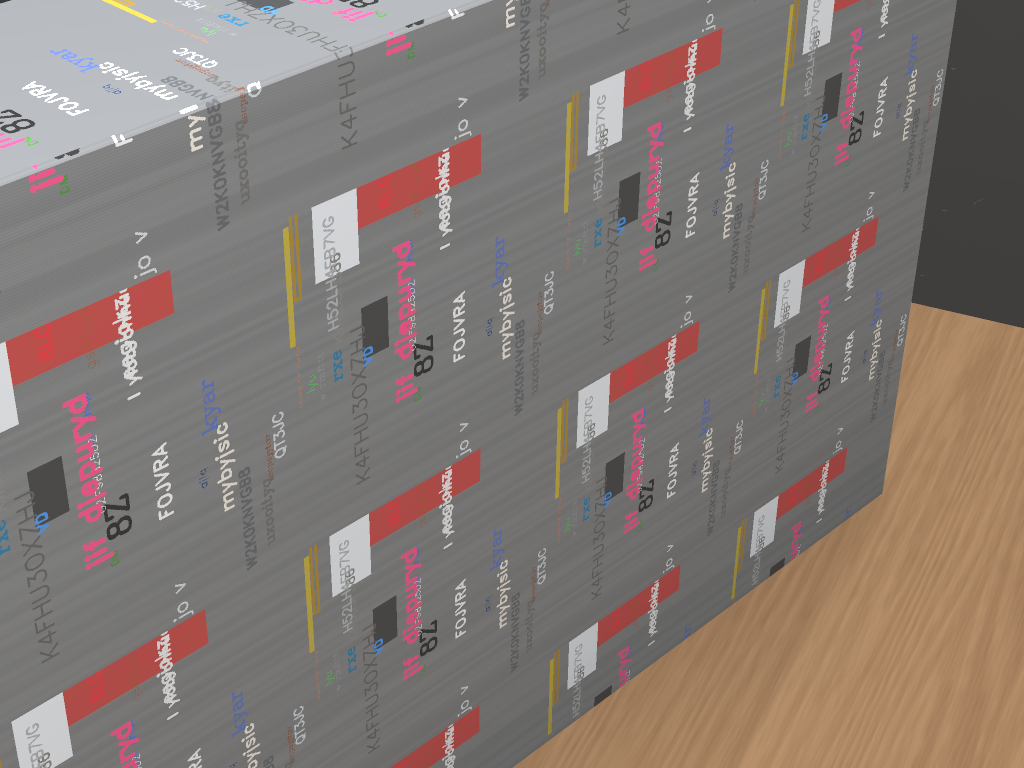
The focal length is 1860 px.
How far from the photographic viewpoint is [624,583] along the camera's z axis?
1.405ft

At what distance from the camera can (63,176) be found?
0.27 metres

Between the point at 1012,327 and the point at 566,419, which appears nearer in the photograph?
the point at 566,419

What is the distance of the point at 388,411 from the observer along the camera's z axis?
1.115ft

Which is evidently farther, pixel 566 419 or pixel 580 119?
pixel 566 419

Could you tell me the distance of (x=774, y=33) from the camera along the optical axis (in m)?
0.38

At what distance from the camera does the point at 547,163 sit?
34.5 centimetres

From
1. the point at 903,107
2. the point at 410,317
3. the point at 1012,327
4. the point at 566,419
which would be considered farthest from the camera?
the point at 1012,327

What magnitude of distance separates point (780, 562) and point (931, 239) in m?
0.41

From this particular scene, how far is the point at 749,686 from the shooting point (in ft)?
1.47

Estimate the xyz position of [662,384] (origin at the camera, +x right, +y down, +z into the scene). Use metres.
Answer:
(0.033, 0.000, 0.406)

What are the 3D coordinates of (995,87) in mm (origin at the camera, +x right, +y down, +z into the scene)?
(211, -129, 811)

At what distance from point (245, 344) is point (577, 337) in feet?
0.29

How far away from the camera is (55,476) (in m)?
0.29

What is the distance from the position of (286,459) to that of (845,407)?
0.643ft

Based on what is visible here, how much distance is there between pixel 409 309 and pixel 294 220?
37 millimetres

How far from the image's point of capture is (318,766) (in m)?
0.37

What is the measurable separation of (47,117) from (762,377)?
0.21 metres

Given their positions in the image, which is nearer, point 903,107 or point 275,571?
point 275,571

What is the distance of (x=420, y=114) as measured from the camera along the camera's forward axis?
1.031ft

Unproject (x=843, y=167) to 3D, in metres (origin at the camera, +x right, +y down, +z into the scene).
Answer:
(0.076, -0.050, 0.426)

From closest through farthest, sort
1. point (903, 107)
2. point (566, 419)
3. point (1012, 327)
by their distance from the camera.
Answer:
point (566, 419), point (903, 107), point (1012, 327)

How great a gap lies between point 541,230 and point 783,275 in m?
0.09
